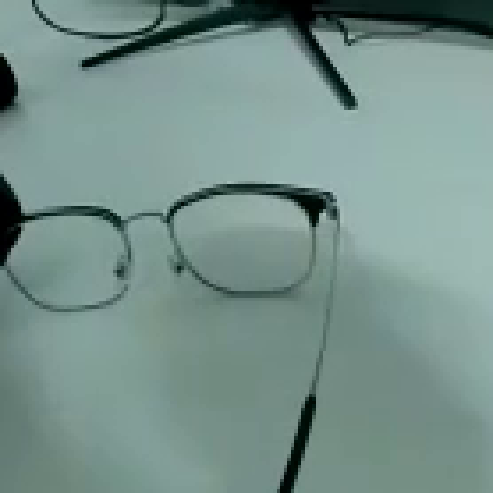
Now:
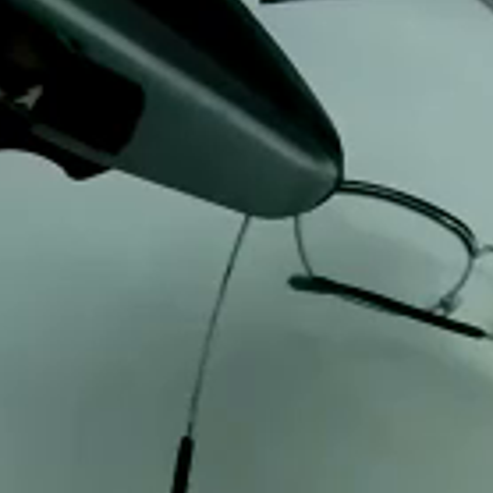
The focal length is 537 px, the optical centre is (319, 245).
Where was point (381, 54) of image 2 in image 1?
[171, 110]
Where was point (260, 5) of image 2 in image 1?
[82, 69]
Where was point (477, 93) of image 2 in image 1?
[247, 140]
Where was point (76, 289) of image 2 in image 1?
out of view
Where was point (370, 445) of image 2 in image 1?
out of view
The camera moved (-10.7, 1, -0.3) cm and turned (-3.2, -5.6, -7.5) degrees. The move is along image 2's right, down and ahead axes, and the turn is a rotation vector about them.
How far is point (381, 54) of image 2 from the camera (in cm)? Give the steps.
In image 1: (171, 110)
Lens distortion: too large to triangulate
Depth by eye ≈ 40.4 cm
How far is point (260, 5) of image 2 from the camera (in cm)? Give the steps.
In image 1: (82, 69)
Lens distortion: too large to triangulate
Depth by eye ≈ 53.4 cm
